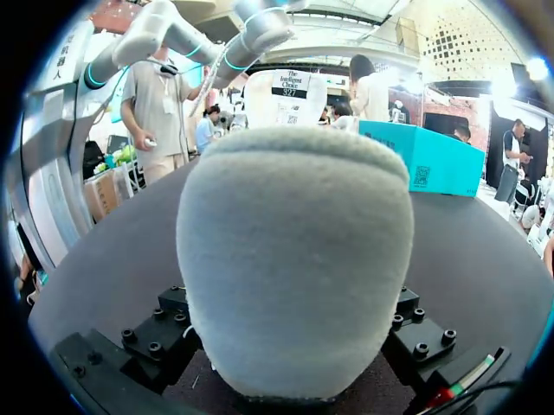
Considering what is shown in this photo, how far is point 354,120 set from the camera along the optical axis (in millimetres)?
1283

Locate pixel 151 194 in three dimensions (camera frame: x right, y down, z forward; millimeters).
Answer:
(-323, -44, 337)

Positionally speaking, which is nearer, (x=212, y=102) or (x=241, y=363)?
(x=241, y=363)

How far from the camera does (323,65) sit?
4758 mm

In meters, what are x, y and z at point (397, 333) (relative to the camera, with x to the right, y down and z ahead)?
(0.040, 0.045, 0.048)

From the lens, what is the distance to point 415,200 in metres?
0.29

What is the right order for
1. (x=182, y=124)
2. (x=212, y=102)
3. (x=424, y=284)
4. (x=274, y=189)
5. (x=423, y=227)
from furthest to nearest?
(x=212, y=102), (x=182, y=124), (x=423, y=227), (x=424, y=284), (x=274, y=189)

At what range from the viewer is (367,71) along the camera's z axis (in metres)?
1.07

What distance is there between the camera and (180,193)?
0.33 m

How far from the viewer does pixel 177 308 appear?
2.46 inches

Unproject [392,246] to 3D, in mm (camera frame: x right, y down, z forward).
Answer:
(25, 8, 38)

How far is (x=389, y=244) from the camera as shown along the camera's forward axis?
0.04 metres

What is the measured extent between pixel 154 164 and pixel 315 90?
1.00 metres

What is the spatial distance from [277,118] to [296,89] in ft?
0.11

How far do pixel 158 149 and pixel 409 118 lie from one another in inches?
251.02

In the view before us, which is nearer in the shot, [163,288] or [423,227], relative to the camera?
[163,288]

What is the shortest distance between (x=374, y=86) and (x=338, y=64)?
5552 mm

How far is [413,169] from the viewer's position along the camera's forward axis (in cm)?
30.4

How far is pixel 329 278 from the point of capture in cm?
3.7

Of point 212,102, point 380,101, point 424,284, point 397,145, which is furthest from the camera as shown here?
point 212,102

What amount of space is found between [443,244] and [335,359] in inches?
9.28

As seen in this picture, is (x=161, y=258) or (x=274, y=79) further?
(x=161, y=258)

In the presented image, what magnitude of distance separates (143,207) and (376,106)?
61.12 inches
